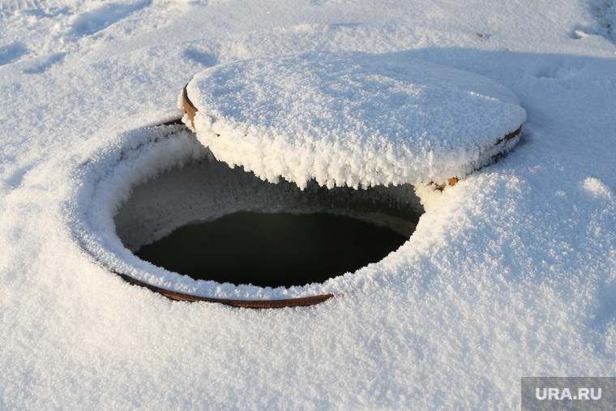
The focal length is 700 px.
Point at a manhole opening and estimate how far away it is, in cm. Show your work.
Position in the image: (263, 225)
Edges: (114, 220), (413, 230)
Span in pixels = √((413 − 114)² + (230 − 220)²) = 299 px
Physical span ≈ 55.0 cm
Depth = focal length × physical span / span in pixels = 700 × 55.0 / 299 = 128.8 cm
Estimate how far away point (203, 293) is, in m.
0.890
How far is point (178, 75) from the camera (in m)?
1.339
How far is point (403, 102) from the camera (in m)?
1.048
